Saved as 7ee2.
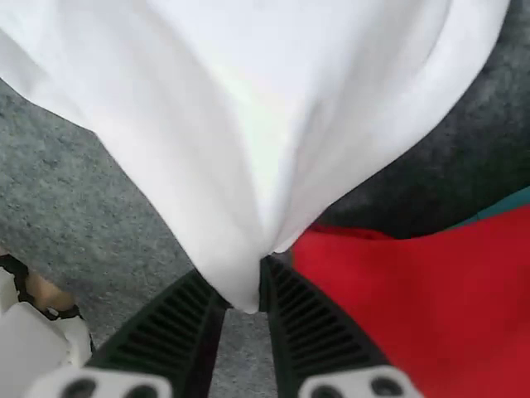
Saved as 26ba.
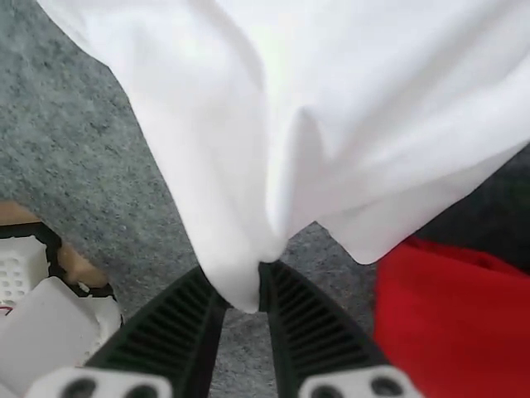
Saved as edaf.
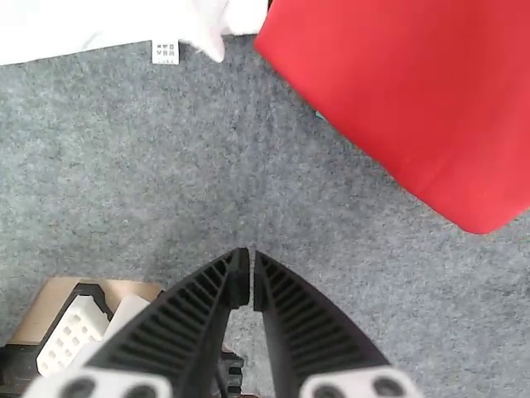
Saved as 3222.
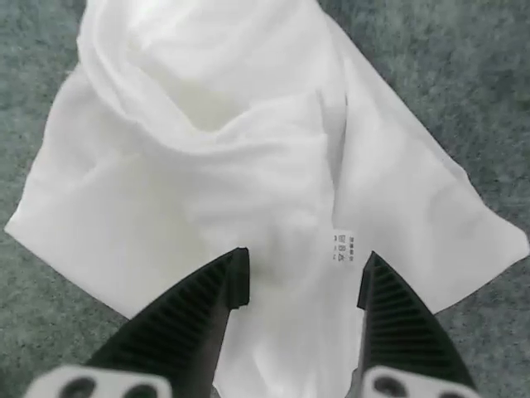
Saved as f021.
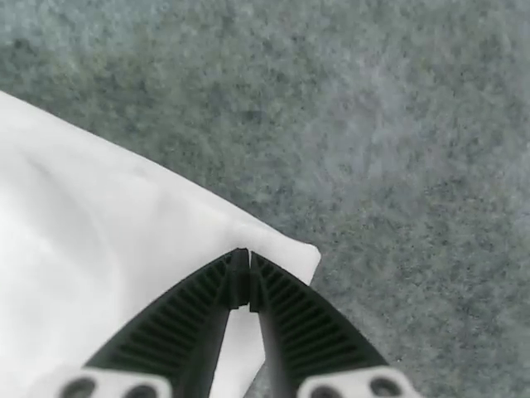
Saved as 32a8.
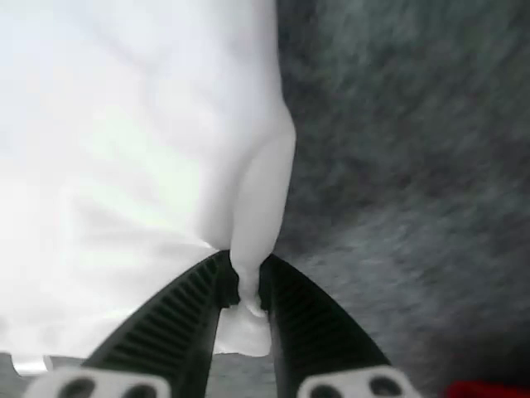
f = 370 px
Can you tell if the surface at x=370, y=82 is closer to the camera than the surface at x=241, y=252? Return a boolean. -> True
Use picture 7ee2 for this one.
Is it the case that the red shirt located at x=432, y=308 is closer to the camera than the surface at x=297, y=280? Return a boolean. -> False
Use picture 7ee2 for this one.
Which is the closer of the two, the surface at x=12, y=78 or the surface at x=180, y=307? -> The surface at x=180, y=307 is closer to the camera.
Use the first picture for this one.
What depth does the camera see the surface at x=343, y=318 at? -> Depth: 9.6 centimetres.
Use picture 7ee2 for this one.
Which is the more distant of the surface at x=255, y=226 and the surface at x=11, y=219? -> The surface at x=11, y=219 is more distant.
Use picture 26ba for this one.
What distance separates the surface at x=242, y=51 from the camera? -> 12.3 centimetres or so.
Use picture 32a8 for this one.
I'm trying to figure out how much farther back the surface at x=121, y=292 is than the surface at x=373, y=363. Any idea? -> The gap is 6.9 centimetres.
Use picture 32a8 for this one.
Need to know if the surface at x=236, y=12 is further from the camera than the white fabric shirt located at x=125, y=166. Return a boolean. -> False
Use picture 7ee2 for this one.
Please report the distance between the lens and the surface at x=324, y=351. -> 8.6 centimetres, roughly.
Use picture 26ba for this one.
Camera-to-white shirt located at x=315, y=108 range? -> Somewhere near 12.2 centimetres.
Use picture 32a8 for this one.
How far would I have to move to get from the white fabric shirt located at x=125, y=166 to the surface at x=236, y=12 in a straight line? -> Around 5.8 centimetres.
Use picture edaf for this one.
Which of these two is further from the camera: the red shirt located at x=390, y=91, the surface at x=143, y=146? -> My answer is the surface at x=143, y=146.
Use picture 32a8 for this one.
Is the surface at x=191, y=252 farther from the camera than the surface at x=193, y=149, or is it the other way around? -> Farther: the surface at x=191, y=252
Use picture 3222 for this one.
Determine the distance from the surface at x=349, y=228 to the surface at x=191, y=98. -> Approximately 7.1 centimetres.
